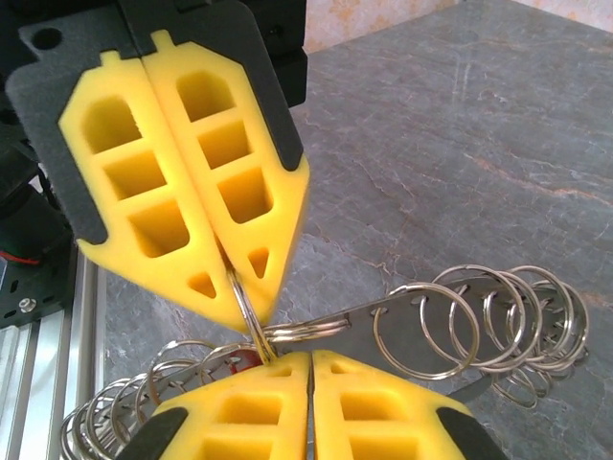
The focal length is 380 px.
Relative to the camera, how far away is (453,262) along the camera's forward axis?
0.309 meters

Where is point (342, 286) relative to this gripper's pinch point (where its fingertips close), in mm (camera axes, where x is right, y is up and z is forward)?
(26, -14, 219)

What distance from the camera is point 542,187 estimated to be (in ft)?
1.136

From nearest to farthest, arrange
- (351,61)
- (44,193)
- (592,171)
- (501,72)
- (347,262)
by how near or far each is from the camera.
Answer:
1. (347,262)
2. (592,171)
3. (44,193)
4. (501,72)
5. (351,61)

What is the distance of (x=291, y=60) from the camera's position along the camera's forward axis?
130 mm

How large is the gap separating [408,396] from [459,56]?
0.583m

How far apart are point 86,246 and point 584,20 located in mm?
723

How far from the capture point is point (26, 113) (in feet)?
0.243

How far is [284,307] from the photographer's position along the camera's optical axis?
0.308 metres

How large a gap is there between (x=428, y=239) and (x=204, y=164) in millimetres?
281

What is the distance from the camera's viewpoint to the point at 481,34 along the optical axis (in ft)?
1.885

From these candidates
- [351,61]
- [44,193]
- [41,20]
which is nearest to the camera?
[41,20]

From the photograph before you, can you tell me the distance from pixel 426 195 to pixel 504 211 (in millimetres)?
70

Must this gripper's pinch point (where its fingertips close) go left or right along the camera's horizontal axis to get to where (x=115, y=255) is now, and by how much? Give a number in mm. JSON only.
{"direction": "left", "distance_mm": 40}

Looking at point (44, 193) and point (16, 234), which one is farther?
point (44, 193)

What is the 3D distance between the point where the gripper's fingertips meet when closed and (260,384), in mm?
24

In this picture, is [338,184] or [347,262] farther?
[338,184]

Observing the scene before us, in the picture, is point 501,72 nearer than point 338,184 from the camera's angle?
No

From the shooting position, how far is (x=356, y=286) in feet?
1.018

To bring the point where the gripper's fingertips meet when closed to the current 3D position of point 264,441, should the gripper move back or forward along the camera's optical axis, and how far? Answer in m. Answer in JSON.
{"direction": "back", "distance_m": 0.036}

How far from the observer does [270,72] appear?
84mm

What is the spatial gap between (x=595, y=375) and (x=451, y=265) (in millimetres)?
115

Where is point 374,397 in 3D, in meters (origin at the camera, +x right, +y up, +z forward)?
(0.012, -0.032, 0.071)

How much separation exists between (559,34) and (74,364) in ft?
2.355

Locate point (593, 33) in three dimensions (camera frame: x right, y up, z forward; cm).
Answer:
(39.6, 27.1, 52.0)

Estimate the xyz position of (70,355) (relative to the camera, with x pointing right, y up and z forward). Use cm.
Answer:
(-20.4, -10.9, 31.5)

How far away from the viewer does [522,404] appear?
23.0cm
